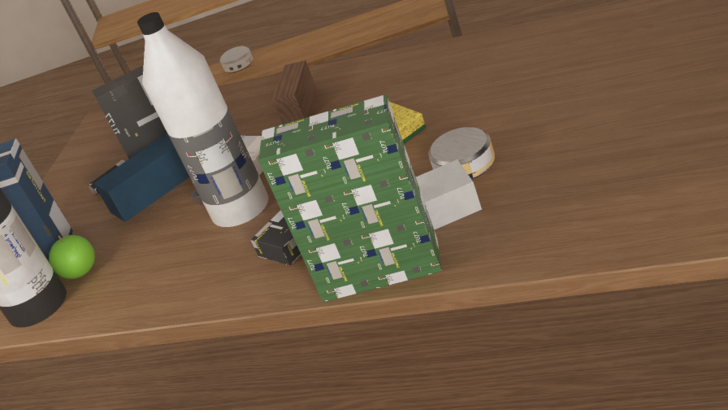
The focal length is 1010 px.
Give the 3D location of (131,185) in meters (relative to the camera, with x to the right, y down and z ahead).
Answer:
(-0.348, -0.030, 1.516)

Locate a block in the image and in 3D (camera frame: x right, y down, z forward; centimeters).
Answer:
(448, 194), at (10.5, -1.4, 125.1)

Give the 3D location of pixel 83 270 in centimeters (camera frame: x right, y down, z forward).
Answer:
(-39.4, 9.2, 142.4)

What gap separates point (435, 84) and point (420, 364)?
632mm

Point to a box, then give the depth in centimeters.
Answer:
(351, 198), 114.1 centimeters

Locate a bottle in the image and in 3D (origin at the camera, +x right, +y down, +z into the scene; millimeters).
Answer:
(200, 126), at (-215, -103, 1332)

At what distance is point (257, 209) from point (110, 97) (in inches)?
12.20

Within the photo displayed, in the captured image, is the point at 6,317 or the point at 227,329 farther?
the point at 6,317

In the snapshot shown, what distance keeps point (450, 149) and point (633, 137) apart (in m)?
0.235

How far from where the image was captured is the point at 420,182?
4.219 ft

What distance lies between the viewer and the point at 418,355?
1980 mm

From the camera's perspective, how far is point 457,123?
1.455 m

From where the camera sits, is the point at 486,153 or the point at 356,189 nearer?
the point at 356,189

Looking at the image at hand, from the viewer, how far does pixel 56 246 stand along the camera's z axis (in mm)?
1420

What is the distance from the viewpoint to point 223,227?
1.431 metres

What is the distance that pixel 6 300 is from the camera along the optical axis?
1.362 m

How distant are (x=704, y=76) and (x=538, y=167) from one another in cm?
26.4

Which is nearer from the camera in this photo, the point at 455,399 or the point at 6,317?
the point at 6,317

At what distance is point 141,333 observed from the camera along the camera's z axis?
4.278 ft

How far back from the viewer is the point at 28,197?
1.429 meters
